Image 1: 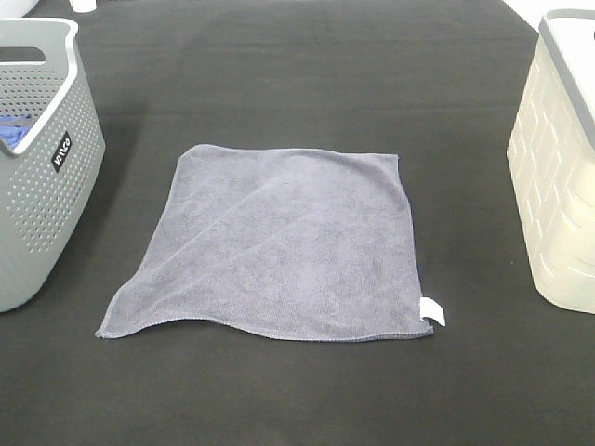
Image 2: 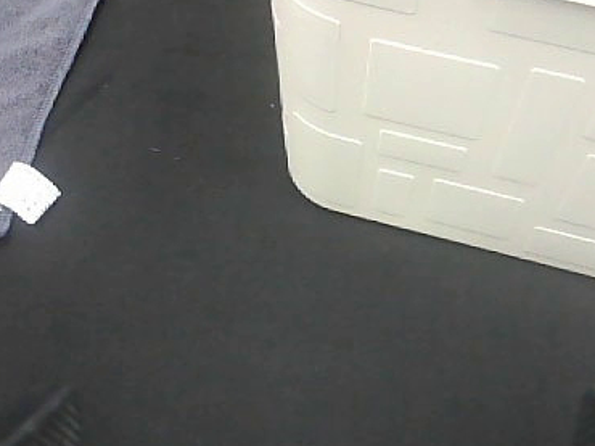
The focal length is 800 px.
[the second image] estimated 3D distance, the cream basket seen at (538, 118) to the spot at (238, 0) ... 9.5 in.
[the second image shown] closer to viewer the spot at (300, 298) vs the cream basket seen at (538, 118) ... The cream basket seen at (538, 118).
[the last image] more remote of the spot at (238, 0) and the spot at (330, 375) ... The spot at (238, 0).
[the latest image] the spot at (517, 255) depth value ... 14.7 in.
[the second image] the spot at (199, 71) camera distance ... 17.5 in.
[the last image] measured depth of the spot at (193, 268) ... 14.7 in.
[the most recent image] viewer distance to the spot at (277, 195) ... 15.6 in.
